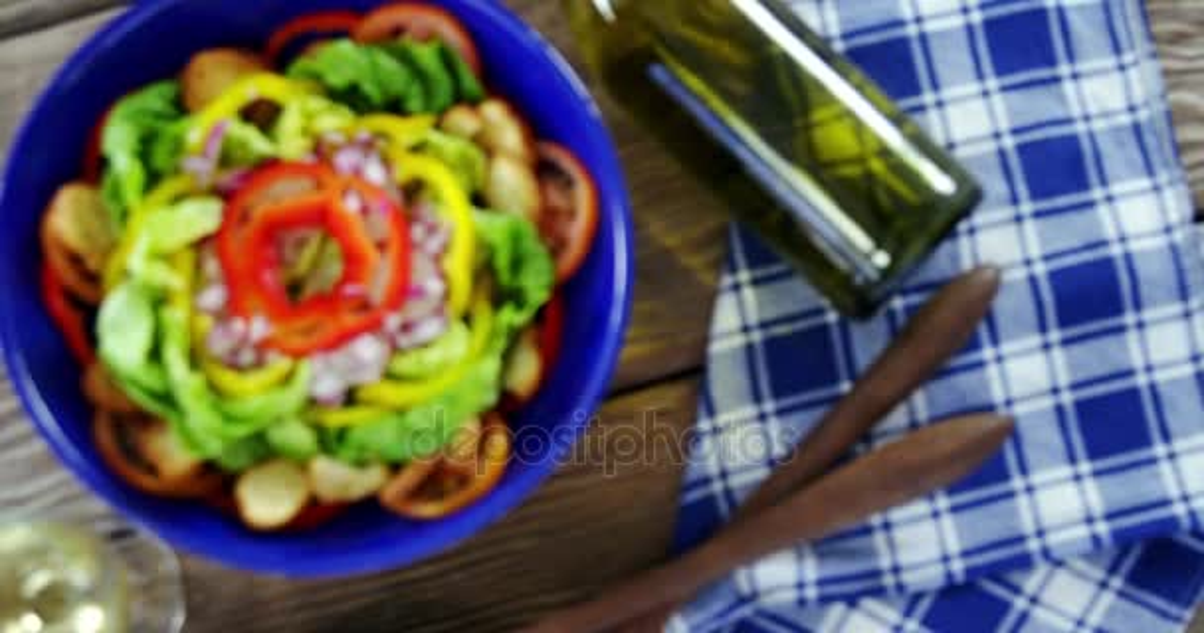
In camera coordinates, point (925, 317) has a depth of 0.864 meters.
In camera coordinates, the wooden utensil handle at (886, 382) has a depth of 0.865 meters.
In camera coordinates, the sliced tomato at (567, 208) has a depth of 0.811 meters.
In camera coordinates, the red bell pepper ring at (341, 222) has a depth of 0.767 meters.
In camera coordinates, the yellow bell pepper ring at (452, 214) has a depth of 0.774 meters.
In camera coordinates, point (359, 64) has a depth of 0.793 meters.
